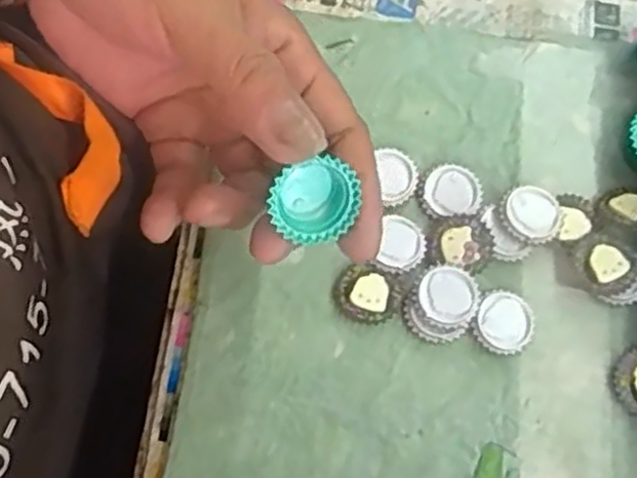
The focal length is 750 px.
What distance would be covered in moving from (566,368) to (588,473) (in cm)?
4.3

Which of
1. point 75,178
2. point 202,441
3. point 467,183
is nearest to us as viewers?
point 202,441

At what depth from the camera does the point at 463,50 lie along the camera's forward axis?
0.368 metres

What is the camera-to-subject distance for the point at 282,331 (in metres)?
0.320

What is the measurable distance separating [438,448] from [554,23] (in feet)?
0.708

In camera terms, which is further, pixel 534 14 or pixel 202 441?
pixel 534 14

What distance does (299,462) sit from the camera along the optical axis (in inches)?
11.98

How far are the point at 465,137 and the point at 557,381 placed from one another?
117 mm

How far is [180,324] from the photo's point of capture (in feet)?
1.066

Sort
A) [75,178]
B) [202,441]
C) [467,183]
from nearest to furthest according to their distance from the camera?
[202,441] → [467,183] → [75,178]

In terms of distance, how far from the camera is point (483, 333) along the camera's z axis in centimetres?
32.0

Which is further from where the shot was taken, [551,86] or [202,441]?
[551,86]

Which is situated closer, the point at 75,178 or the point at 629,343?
the point at 629,343

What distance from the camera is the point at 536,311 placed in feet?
1.087

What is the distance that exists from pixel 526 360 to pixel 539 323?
1.8 cm

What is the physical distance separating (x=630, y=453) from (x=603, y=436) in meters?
0.012

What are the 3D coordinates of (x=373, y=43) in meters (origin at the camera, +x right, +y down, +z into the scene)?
(0.027, -0.095, 0.365)

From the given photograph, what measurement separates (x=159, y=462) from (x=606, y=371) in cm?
19.2

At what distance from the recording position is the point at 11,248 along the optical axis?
0.910ft

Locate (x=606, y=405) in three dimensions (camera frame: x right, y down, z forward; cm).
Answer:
(12.2, 7.0, 32.0)

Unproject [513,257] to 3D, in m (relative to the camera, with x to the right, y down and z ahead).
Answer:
(0.085, 0.008, 0.332)

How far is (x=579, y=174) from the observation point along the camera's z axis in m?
0.350

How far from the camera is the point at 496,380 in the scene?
32.1 cm
